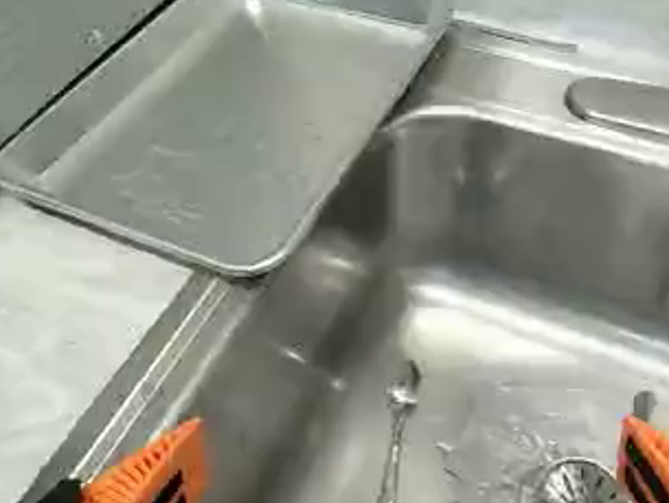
Of the two, the spot at (259, 203) and the shallow rectangular metal tray located at (235, 117), which one is farther back?
shallow rectangular metal tray located at (235, 117)

The rectangular stainless-steel sink located at (564, 214) — depth? (Unit: inches) Just the number.
17.4

What distance is the spot at (257, 291) from the camera at? (Unit: inches) Just the number.
13.7

What's the distance from my viewpoint to the spot at (316, 205)? (Unit: inches) Just the number.
13.5

